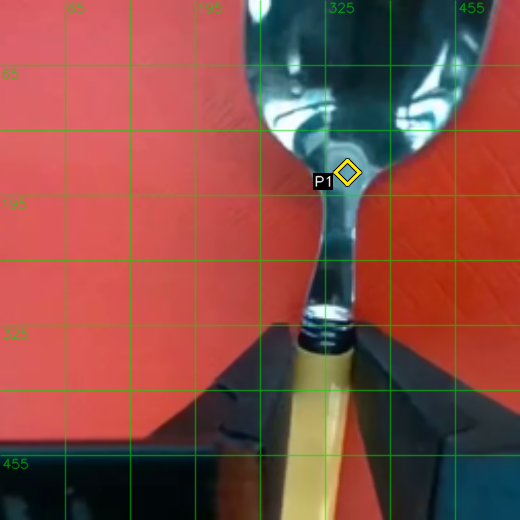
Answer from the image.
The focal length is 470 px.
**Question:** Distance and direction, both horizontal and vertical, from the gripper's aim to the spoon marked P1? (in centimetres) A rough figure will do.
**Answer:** 0 centimetres right, 4 centimetres up

